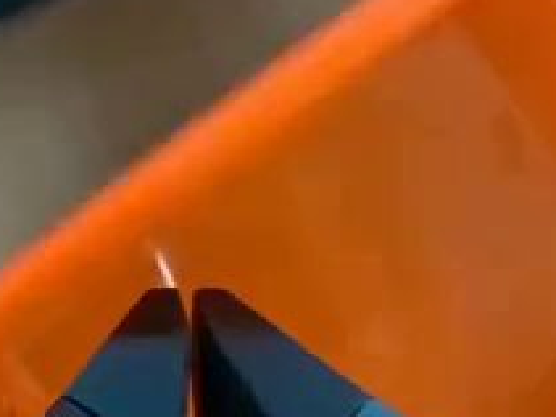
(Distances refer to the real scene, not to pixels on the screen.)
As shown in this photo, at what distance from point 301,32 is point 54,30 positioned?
94mm

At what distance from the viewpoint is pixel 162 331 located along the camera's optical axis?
90 mm

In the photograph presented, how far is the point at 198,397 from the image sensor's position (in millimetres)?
97

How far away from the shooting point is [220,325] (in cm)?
9.3

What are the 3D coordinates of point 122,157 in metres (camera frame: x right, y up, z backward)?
(-0.057, 0.019, -0.310)

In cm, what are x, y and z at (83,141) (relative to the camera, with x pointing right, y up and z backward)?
(-7.1, 2.4, -30.5)

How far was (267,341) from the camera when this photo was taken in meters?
0.090

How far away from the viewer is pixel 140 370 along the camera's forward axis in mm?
79

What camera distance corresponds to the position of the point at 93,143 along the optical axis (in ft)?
1.003

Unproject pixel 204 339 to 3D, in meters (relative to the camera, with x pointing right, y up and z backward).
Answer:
(-0.008, -0.014, -0.093)

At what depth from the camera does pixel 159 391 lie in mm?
75

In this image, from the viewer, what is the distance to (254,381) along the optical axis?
0.081 meters

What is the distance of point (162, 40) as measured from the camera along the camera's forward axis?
0.314 m
